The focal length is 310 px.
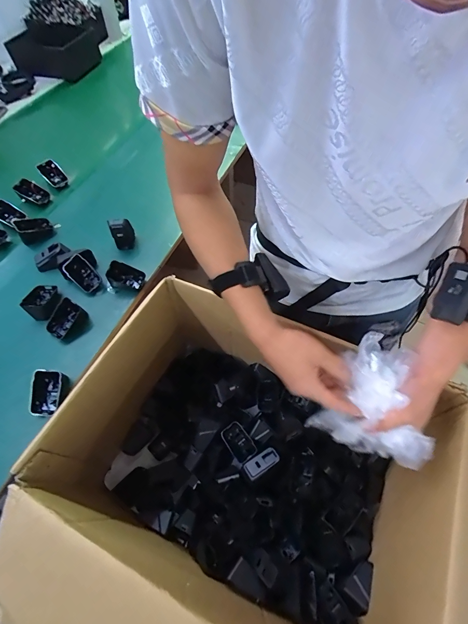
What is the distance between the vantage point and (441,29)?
0.621ft

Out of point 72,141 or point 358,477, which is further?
point 72,141

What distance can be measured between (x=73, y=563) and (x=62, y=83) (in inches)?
50.81

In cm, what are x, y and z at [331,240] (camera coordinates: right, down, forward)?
(12.1, -8.9, 38.8)

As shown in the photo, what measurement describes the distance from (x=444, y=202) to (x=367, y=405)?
0.243 metres

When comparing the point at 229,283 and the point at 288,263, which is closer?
the point at 229,283

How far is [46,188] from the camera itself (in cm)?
75.4

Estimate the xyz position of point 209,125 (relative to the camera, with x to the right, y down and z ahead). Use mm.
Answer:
(-23, -178, 301)

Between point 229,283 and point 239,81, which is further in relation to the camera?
point 229,283

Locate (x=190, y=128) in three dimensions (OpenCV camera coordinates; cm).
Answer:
(-4.2, -17.4, 29.8)

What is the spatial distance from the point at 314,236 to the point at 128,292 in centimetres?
38.3

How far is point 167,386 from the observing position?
670 mm

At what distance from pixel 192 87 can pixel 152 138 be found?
2.333ft

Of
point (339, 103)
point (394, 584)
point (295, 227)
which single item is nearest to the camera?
point (339, 103)

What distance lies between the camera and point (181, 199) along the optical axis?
0.397m

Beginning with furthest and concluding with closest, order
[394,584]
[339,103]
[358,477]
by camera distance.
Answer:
[358,477] > [394,584] > [339,103]

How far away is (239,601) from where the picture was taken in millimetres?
462

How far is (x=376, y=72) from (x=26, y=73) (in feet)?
4.518

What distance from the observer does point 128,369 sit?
0.563 meters

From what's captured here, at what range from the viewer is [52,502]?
39.4cm

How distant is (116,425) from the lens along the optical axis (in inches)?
24.24

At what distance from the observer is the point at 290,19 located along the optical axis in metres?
0.204

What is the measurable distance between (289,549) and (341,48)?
67.7 cm
